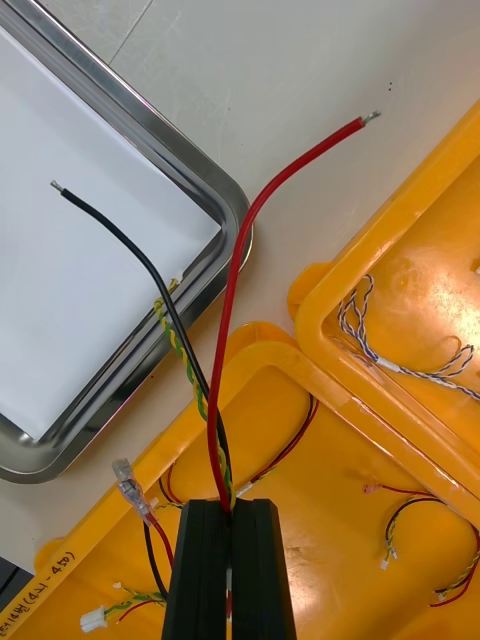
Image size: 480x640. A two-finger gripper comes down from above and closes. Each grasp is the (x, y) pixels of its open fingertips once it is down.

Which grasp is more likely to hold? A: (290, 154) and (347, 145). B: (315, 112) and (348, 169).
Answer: B

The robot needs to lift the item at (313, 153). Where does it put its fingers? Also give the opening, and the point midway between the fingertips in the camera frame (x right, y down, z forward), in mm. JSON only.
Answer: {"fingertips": [[305, 122], [332, 175]], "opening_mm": 27, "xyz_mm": [40, -79, 182]}

